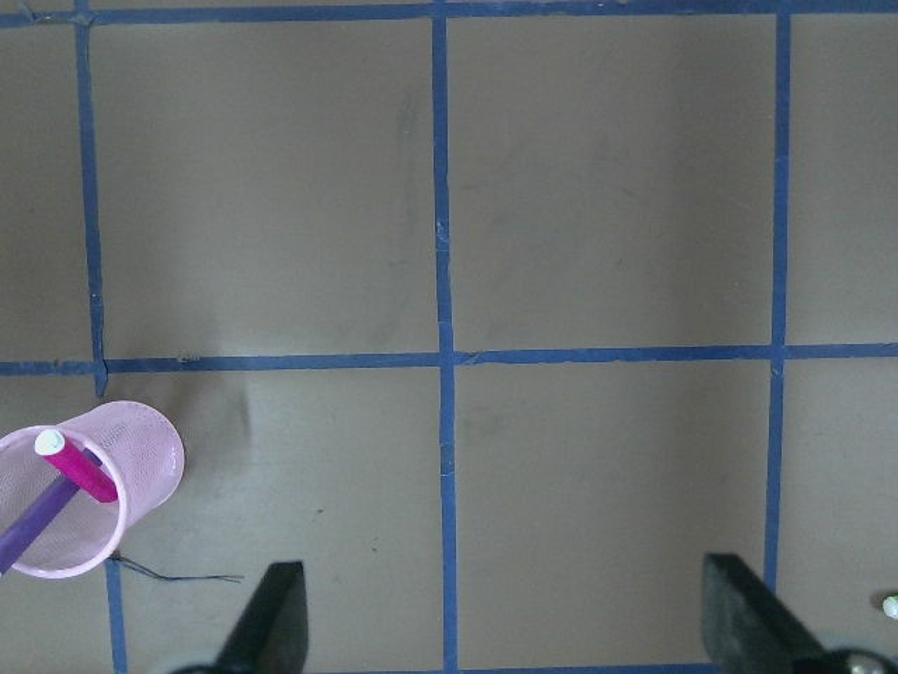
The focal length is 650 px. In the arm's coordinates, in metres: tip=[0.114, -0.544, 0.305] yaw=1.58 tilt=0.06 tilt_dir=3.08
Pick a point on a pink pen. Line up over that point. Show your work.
Pink pen: at (51, 445)
Where the gripper would land: (468, 404)
Gap right in the image ≈ -0.232 m
Gap up in the image ≈ -0.004 m
Image right, in the arm's axes = (cos(yaw), sin(yaw)) = (cos(1.58), sin(1.58)) = (-0.009, 1.000)
Image up, in the arm's axes = (-sin(yaw), cos(yaw)) = (-1.000, -0.009)
Move = gap right · image right + gap up · image up = -0.232 · (-0.009, 1.000) + (-0.004) · (-1.000, -0.009) = (0.006, -0.232) m
New position = tip + move = (0.114, -0.544) + (0.006, -0.232) = (0.120, -0.776) m
Distance to move = √(0.006² + (-0.232)²) = 0.232 m
Lined up already (within 0.02 m)? 0.232 ≥ 0.02, so no
